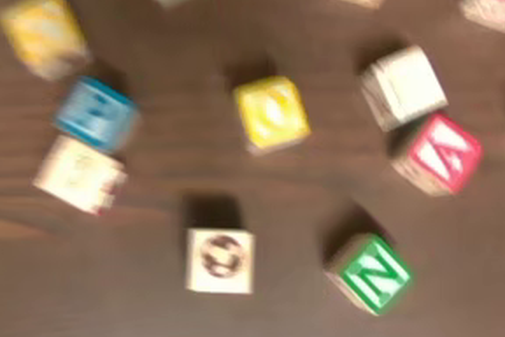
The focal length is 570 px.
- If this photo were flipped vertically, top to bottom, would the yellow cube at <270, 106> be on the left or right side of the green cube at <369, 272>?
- left
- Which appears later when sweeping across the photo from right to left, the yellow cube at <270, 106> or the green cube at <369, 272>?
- the yellow cube
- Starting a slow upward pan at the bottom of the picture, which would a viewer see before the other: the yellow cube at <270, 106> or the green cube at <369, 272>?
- the green cube
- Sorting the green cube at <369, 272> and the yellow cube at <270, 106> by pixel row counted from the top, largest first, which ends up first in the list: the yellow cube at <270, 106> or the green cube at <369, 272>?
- the green cube
